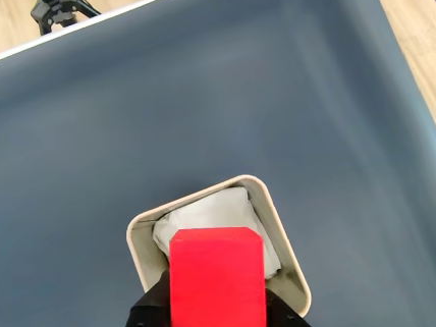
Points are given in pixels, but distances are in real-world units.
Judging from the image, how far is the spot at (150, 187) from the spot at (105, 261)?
6.8 cm or so.
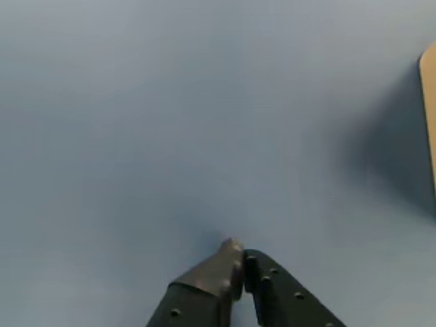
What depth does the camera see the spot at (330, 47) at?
Close to 16.1 cm.
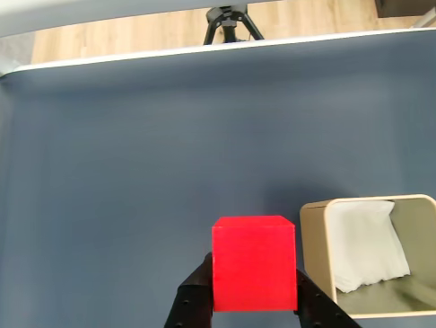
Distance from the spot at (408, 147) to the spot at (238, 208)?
Approximately 17.1 cm.
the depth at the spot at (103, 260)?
Estimated at 20.3 cm.
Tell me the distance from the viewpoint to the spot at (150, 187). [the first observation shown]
Roughly 20.0 cm.
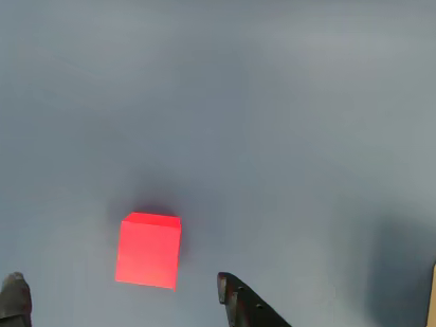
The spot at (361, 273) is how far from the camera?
The depth is 20.1 cm.
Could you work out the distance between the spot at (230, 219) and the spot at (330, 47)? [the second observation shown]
roughly 8.8 cm
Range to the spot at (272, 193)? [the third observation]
19.8 cm.
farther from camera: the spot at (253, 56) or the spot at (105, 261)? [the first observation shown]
The spot at (253, 56) lies farther out.
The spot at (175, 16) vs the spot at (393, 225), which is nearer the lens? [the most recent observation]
That's the spot at (175, 16).
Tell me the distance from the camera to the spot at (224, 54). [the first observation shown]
The camera is 21.9 cm from the spot at (224, 54).
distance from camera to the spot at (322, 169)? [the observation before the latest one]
The spot at (322, 169) sits about 19.8 cm away.
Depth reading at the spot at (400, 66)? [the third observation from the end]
About 16.3 cm from the camera.
